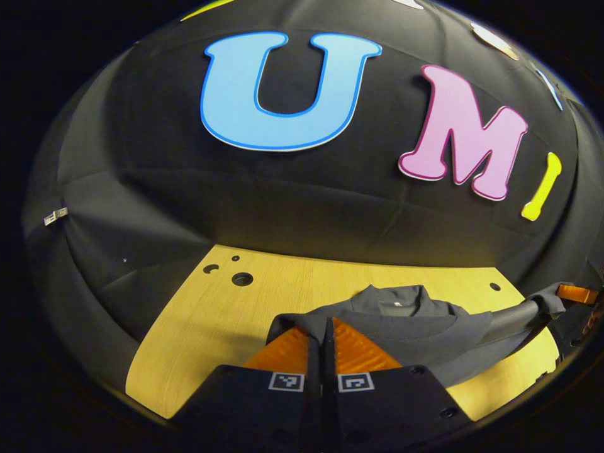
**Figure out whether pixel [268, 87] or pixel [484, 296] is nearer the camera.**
pixel [268, 87]

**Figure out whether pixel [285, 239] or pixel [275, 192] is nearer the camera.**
pixel [275, 192]

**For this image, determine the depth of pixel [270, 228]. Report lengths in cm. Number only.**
49.4

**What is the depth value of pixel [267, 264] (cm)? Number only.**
53.9

